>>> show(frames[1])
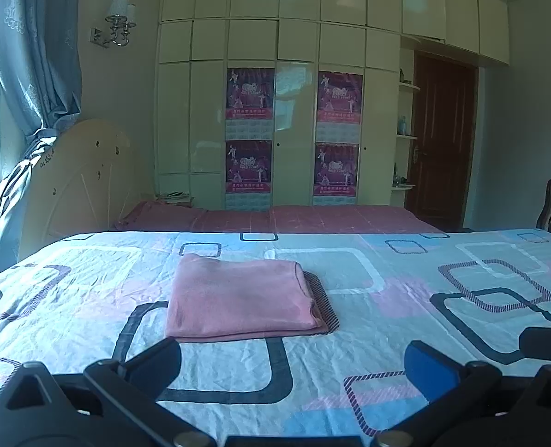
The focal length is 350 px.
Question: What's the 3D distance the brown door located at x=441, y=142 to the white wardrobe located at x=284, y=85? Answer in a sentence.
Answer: The real-world distance between the brown door located at x=441, y=142 and the white wardrobe located at x=284, y=85 is approximately 1.87 meters.

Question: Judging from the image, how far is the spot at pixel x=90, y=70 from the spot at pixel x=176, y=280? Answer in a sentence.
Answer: The straight-line distance between the spot at pixel x=90, y=70 and the spot at pixel x=176, y=280 is 1.49 meters.

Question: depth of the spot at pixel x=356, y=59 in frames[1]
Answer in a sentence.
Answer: The spot at pixel x=356, y=59 in frames[1] appears at a camera distance of 2.65 meters.

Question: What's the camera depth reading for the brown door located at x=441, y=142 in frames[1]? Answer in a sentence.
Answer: The depth of the brown door located at x=441, y=142 in frames[1] is 3.38 meters.

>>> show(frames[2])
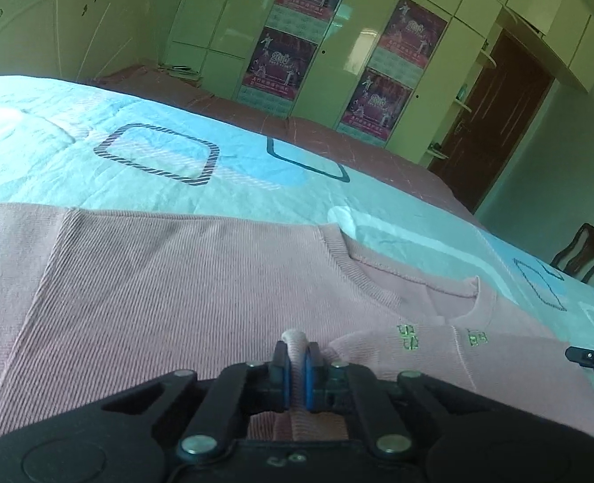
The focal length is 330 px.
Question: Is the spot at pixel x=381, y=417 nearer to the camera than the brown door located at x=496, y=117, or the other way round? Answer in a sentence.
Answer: Of the spot at pixel x=381, y=417 and the brown door located at x=496, y=117, the one nearer the lens is the spot at pixel x=381, y=417.

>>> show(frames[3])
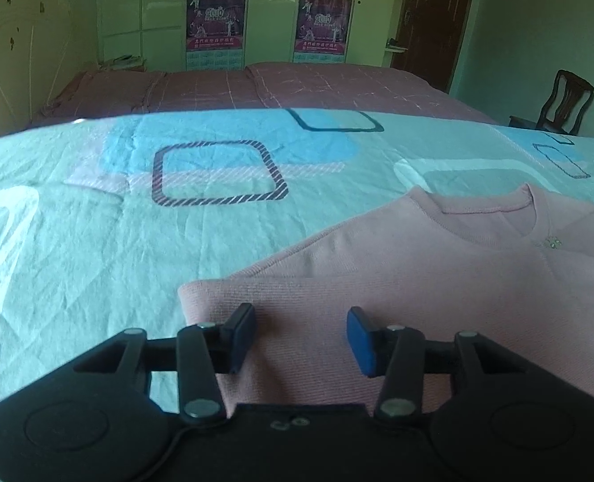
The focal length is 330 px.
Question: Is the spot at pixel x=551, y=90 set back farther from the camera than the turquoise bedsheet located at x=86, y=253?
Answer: yes

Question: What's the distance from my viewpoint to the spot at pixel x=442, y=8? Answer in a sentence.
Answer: From the viewpoint of this photo, the spot at pixel x=442, y=8 is 2.42 meters away.

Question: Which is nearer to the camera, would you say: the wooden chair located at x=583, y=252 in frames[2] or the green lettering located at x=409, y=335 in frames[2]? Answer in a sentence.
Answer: Between the green lettering located at x=409, y=335 in frames[2] and the wooden chair located at x=583, y=252 in frames[2], the nearer to the camera turns out to be the green lettering.

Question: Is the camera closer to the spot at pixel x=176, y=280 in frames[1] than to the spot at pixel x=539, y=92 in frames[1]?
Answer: yes

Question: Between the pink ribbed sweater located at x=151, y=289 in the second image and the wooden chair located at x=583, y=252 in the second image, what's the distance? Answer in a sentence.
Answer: The straight-line distance between the pink ribbed sweater located at x=151, y=289 in the second image and the wooden chair located at x=583, y=252 in the second image is 2.87 meters.

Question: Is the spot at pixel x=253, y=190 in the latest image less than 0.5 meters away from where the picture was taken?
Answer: yes

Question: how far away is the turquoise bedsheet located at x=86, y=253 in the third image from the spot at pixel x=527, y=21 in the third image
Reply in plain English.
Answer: Straight-line distance, the spot at pixel x=527, y=21 in the third image to the turquoise bedsheet located at x=86, y=253 in the third image: 3.42 meters.

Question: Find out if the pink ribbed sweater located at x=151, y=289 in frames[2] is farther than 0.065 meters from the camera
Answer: yes

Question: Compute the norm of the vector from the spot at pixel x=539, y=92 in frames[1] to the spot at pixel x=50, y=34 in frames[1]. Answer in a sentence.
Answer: distance from the spot at pixel x=539, y=92 in frames[1] to the spot at pixel x=50, y=34 in frames[1] is roughly 3.57 meters

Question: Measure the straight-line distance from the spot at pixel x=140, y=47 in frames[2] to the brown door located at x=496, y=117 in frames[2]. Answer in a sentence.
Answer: Between the spot at pixel x=140, y=47 in frames[2] and the brown door located at x=496, y=117 in frames[2], the distance is 3.05 meters.

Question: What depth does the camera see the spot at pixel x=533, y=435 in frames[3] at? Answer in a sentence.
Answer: The distance from the camera to the spot at pixel x=533, y=435 in frames[3] is 0.04 meters.

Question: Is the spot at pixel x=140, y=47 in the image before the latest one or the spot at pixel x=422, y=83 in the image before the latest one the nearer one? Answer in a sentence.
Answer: Measured from the camera, the closer of the spot at pixel x=140, y=47 in the image before the latest one and the spot at pixel x=422, y=83 in the image before the latest one is the spot at pixel x=140, y=47 in the image before the latest one.

